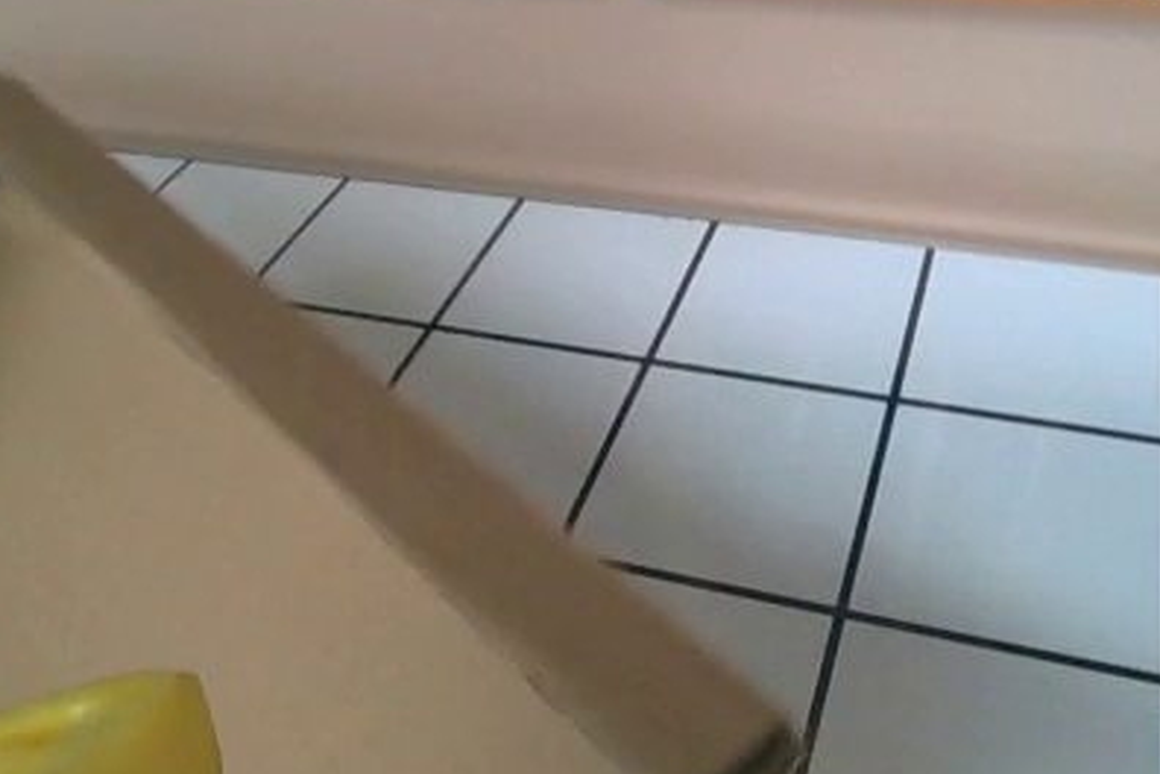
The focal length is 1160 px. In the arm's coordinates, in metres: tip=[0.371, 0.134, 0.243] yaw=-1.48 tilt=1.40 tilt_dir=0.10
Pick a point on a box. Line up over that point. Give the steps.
Box: pixel (112, 464)
Spot straight below the gripper: below the image
Error right in the image: about -0.159 m
Error up in the image: about 0.167 m
Image right, in the arm's axes = (cos(yaw), sin(yaw)) = (cos(-1.48), sin(-1.48)) = (0.091, -0.996)
Image up, in the arm's axes = (-sin(yaw), cos(yaw)) = (0.996, 0.091)
Move = error right * image right + error up * image up = -0.159 * (0.091, -0.996) + 0.167 * (0.996, 0.091) = (0.152, 0.174) m
Goal = tip + move = (0.371, 0.134) + (0.152, 0.174) = (0.523, 0.308) m
Length of the move = sqrt(0.152^2 + 0.174^2) = 0.231 m
Already lined up (within 0.02 m)? 0.231 >= 0.02, so no
